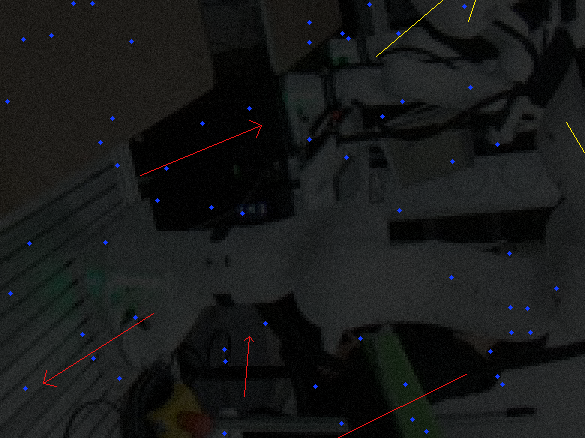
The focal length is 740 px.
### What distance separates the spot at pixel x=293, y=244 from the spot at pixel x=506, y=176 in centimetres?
369.6 centimetres

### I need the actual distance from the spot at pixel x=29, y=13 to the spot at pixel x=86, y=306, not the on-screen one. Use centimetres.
46.1 centimetres

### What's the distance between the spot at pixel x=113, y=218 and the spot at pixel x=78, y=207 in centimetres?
9.5 centimetres

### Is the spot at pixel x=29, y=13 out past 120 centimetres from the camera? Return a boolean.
false

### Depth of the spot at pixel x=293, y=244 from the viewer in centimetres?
100.6 centimetres

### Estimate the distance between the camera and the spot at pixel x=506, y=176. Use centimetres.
444.8 centimetres

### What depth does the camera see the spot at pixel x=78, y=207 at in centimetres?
100.2 centimetres

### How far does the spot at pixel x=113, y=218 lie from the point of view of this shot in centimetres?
109.1 centimetres

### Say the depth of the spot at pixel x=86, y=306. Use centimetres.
99.6 centimetres

